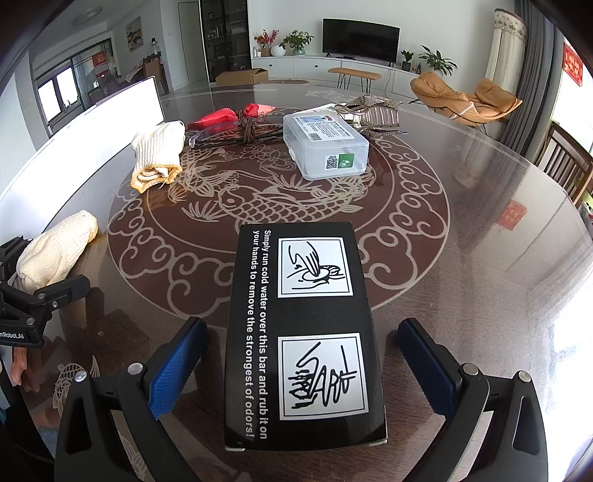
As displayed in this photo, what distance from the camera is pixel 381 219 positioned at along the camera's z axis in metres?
0.163

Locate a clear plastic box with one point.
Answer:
(326, 145)

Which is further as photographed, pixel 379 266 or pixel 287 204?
pixel 287 204

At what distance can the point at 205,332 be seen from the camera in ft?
0.355

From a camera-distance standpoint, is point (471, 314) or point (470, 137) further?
point (470, 137)

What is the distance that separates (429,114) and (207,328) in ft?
1.696

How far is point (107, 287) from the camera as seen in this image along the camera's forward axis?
12.7 cm

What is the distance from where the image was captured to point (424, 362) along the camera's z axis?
77 millimetres

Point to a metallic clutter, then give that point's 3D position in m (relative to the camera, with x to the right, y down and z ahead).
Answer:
(374, 113), at (0.080, -0.151, 0.202)

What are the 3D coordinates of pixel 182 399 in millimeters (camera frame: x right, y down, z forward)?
(-62, 76, 90)

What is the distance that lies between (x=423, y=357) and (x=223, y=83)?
3.302 m

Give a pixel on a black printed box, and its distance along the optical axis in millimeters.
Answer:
[304,334], 82 millimeters

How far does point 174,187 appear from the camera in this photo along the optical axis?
0.192 meters

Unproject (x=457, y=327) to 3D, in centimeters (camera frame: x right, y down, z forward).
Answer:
(9.6, 4.5, 11.1)

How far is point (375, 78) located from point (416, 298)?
7.842ft

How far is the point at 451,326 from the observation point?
0.368 feet

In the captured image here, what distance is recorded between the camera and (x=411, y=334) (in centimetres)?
9.2

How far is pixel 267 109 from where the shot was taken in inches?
10.36

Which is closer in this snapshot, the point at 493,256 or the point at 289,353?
the point at 289,353

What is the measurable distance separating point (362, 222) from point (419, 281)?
5.9 cm
